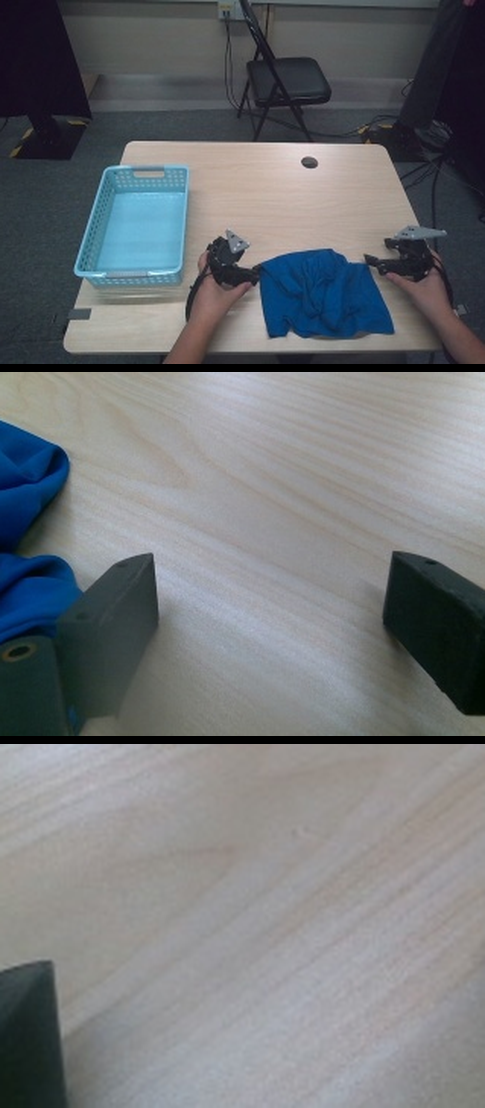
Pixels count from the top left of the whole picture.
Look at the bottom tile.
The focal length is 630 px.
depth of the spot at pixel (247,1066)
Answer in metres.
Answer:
Approximately 0.106 metres
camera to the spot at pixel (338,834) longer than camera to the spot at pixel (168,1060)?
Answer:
Yes
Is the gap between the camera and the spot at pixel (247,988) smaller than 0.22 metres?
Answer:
Yes
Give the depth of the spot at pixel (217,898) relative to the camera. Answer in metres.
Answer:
Approximately 0.124 metres
